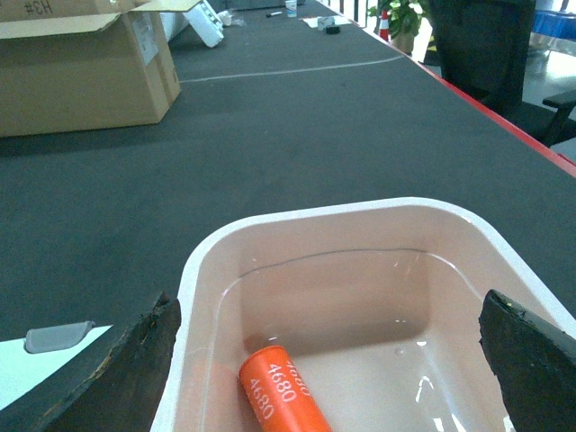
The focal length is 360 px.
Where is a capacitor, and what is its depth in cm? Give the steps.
Location: (283, 393)
Opposite edges: (255, 413), (305, 384)
Apparent span = √((305 − 255)² + (413 − 384)²) = 58 px
Physical span ≈ 4.5 cm
Distance from the camera = focal length × physical span ÷ apparent span = 360 × 4.5 ÷ 58 = 27.9 cm
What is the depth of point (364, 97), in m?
0.954
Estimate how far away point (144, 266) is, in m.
0.495
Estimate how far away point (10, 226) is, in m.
0.597
